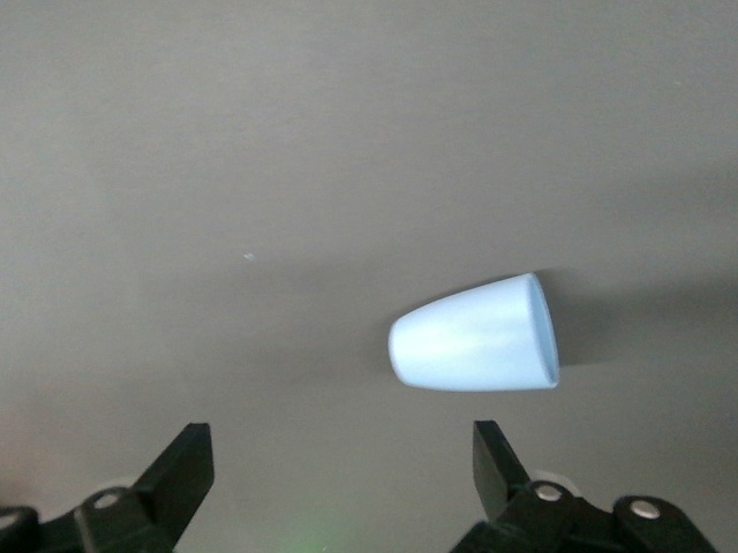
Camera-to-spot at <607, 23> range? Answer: Roughly 27 cm.
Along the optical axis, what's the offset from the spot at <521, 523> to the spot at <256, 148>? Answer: Roughly 27 cm.
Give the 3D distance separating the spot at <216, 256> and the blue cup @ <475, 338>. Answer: Roughly 25 cm.
